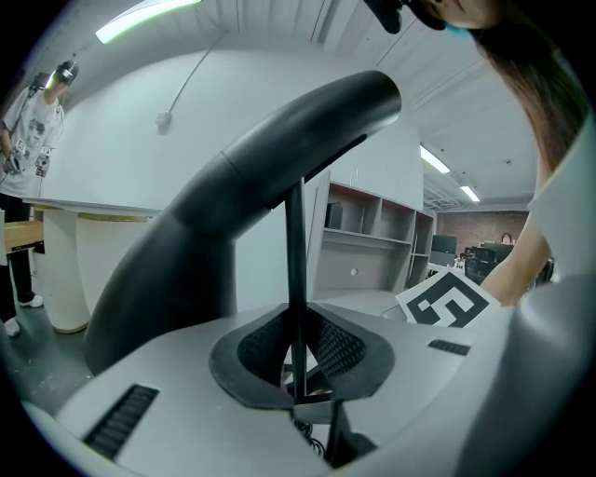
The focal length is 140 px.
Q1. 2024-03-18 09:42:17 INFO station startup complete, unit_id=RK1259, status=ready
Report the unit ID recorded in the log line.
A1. The unit ID is RK1259.

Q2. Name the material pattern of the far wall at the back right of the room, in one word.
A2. Brick

Q3. Looking at this photo, what's the depth of the surface at [202, 147]? I need it in millimeters. Number only.
A3. 606

Q4. is the surface at [242, 301] closer than 400 mm to the camera
Yes or no?
A4. no

Q5. I'd like the distance from the camera to the thin stem near [295, 252]. I need it in millimeters. Number only.
A5. 98

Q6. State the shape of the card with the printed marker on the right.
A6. Flat and square

Q7. At what distance from the camera does the surface at [355, 228] appear? I need it in millimeters. Number only.
A7. 785

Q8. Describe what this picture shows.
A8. A fisheye view of an office-like room shows a large black curved tube-like object in front, a person standing at the left, empty shelves behind, and someone's arm near a black-and-white marker card on the right.

